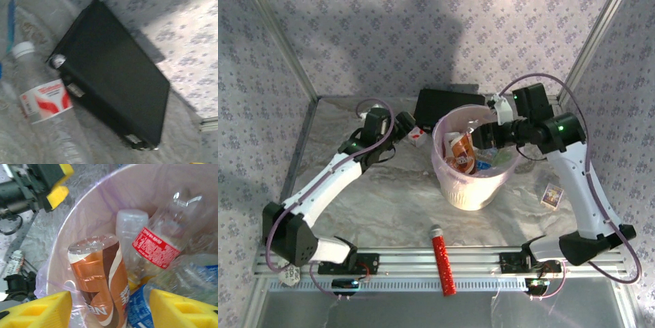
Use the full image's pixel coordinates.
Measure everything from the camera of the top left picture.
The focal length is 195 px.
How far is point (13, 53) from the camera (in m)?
0.295
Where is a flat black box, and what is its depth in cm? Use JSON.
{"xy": [115, 71], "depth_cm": 38.6}
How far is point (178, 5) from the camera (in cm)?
41.9
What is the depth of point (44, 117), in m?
0.278
